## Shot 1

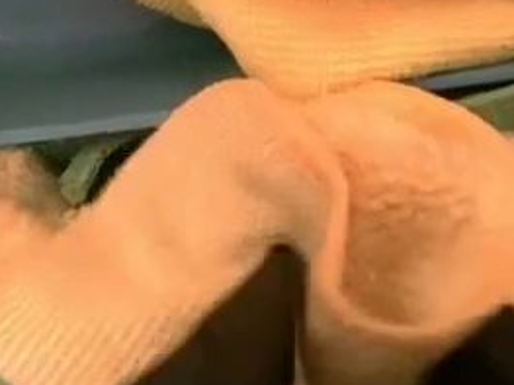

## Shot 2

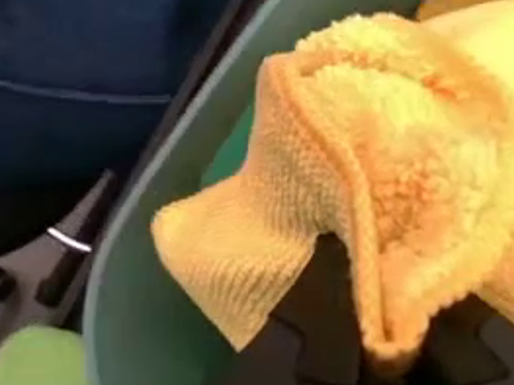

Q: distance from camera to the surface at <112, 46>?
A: 355 millimeters
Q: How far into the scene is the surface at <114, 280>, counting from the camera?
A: 161 millimeters
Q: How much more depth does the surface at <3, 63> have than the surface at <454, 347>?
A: 312 millimeters
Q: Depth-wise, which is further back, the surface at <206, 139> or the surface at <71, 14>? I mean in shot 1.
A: The surface at <71, 14>
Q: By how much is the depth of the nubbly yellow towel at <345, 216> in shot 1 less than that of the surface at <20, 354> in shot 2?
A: 190 millimeters
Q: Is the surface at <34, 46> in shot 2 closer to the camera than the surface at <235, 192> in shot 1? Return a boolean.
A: False
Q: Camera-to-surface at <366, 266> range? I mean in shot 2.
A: 86 millimeters
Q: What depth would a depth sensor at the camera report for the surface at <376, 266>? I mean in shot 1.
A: 90 millimeters
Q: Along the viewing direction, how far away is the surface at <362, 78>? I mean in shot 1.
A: 113 millimeters
